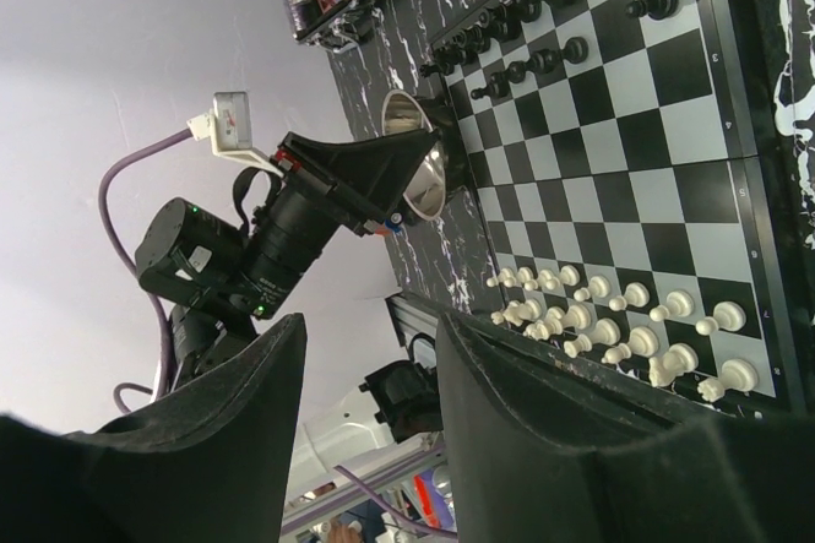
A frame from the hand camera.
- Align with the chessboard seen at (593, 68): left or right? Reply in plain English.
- Relative to my fingers, the chessboard seen at (593, 68) is on my right.
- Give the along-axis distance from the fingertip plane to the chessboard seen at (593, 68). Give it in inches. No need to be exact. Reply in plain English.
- Moving straight along its axis, the tool tip reaches the level of the chessboard seen at (593, 68) after 8 inches.
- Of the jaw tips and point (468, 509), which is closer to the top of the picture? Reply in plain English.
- The jaw tips are closer to the top edge than point (468, 509).
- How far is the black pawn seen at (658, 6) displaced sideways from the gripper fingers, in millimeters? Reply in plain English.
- The lateral move that lines the hand up with the black pawn seen at (658, 6) is 137 millimeters to the right.
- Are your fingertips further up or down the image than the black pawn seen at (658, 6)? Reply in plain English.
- The fingertips are further down in the image.
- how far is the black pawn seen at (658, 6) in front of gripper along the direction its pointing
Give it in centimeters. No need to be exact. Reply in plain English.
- The approach-axis offset between the TCP and the black pawn seen at (658, 6) is 17 centimeters.
